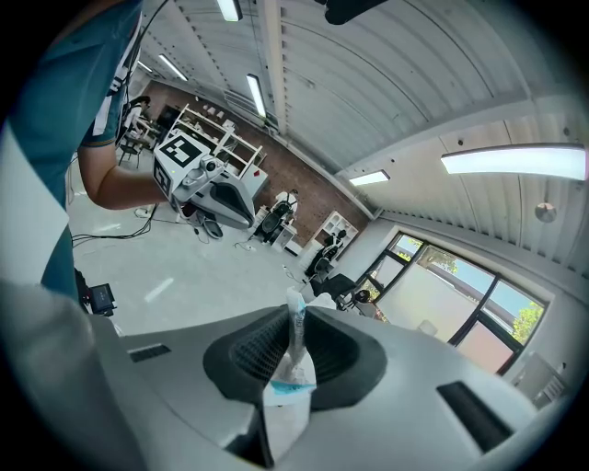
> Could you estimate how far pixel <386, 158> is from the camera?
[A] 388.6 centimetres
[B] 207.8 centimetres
[B] 207.8 centimetres
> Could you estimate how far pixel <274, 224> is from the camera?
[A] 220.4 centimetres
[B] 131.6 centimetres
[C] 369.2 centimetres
[C] 369.2 centimetres
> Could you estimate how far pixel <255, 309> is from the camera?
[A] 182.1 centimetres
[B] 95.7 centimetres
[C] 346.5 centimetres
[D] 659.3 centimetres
[A] 182.1 centimetres
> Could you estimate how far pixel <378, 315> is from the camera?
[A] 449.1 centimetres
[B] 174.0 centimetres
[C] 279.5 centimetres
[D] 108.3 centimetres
[C] 279.5 centimetres
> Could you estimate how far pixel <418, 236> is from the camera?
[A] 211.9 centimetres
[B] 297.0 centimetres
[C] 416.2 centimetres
[B] 297.0 centimetres
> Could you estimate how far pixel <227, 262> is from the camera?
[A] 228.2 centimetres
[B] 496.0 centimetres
[A] 228.2 centimetres
